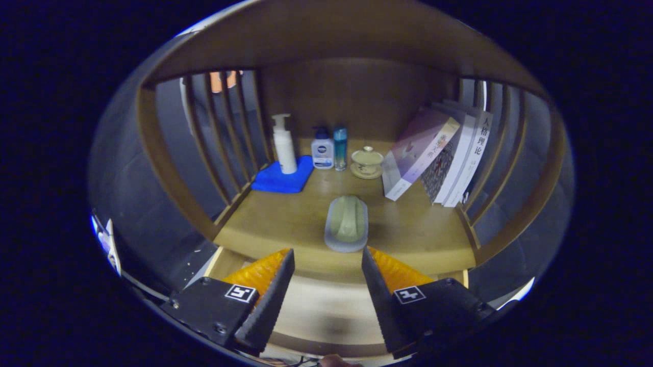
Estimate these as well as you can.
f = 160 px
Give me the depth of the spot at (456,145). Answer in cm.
22.5 cm
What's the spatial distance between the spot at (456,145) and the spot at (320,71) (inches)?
13.6 in
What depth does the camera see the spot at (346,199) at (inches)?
10.9 in
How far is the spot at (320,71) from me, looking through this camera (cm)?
29.3 cm
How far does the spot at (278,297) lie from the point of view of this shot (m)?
0.077 m
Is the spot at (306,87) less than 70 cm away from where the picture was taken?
Yes
